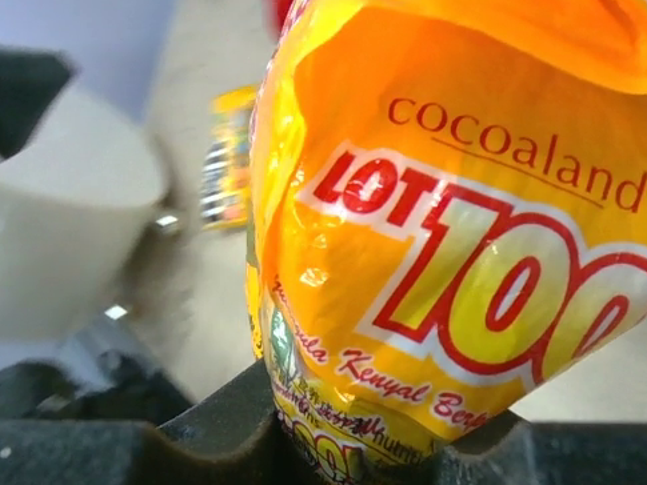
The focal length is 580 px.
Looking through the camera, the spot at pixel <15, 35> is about 66 cm away.
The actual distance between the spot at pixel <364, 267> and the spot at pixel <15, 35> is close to 72 cm.
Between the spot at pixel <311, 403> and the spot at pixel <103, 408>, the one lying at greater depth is the spot at pixel <103, 408>.
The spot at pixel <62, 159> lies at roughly 53 cm from the camera.
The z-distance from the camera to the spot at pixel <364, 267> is 7 cm.
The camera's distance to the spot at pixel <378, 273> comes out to 7 cm.
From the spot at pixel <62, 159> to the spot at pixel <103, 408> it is 22 cm.
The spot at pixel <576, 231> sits 7 cm from the camera.
